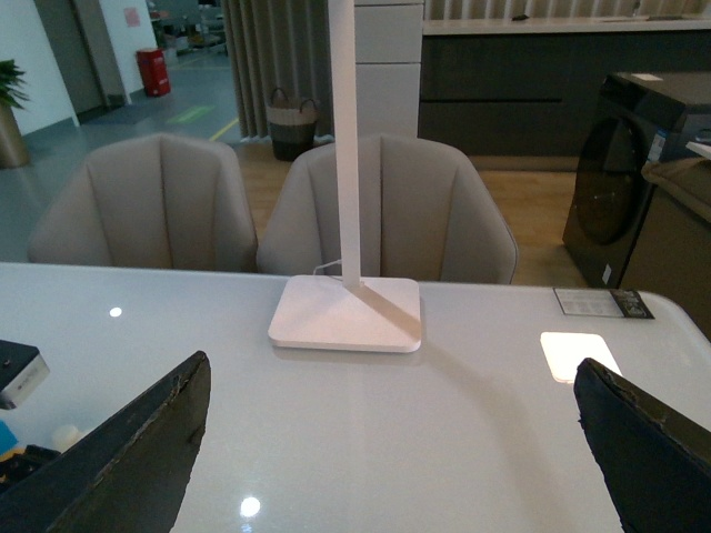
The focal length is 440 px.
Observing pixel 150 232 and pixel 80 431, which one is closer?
pixel 80 431

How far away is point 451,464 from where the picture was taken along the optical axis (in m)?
0.48

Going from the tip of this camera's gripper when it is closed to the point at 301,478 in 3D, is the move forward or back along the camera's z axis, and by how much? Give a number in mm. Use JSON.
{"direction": "forward", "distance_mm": 374}

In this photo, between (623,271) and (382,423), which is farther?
(623,271)

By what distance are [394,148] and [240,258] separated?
0.40 metres

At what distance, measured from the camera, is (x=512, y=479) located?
1.525 ft

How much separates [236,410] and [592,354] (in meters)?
0.49

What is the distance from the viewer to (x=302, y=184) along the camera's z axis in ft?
2.95

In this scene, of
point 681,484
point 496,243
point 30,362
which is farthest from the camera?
point 496,243

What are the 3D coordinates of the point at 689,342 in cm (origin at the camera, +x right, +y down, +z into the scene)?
(48.3, 10.3, 63.4)

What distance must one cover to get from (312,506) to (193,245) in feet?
2.28

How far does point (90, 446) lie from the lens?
6.9cm

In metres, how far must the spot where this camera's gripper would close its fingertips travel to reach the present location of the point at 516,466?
0.45

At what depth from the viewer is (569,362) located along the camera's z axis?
23.80 inches

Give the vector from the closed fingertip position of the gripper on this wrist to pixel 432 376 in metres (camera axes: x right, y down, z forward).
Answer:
(0.095, 0.118, 0.489)

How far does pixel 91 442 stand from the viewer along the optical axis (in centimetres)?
7.0

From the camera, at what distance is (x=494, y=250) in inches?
33.04

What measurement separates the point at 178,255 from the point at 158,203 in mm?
123

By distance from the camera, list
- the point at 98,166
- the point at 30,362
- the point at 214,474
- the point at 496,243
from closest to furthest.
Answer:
the point at 30,362 → the point at 214,474 → the point at 496,243 → the point at 98,166

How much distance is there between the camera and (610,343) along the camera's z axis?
24.99 inches

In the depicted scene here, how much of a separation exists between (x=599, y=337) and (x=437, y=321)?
0.24 m

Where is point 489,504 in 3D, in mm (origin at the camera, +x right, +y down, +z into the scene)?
(135, 236, 444)

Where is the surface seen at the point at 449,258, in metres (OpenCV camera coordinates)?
(0.194, -0.028, 0.919)

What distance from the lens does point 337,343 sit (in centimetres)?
61.8

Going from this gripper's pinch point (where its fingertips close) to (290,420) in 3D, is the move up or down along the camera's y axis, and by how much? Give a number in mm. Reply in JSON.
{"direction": "down", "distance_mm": 158}

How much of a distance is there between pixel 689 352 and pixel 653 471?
689 millimetres
